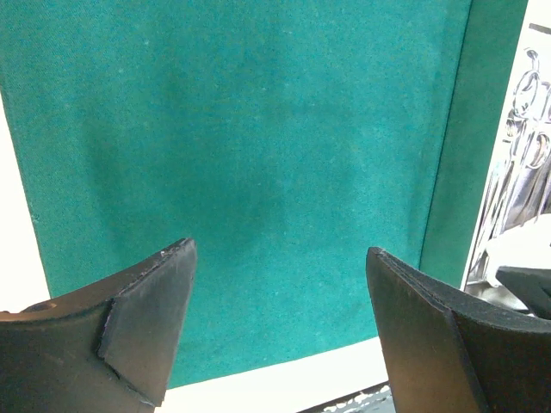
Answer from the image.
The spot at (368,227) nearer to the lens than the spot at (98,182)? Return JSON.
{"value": false}

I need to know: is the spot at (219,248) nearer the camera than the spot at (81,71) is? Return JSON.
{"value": false}

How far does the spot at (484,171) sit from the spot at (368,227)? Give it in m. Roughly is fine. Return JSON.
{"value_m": 0.08}

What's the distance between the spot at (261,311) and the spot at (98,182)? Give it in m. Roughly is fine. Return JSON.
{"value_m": 0.12}

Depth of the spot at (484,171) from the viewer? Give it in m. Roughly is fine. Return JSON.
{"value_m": 0.20}

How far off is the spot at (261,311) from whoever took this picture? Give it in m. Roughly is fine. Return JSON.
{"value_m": 0.21}

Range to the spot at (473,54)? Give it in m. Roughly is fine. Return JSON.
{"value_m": 0.21}

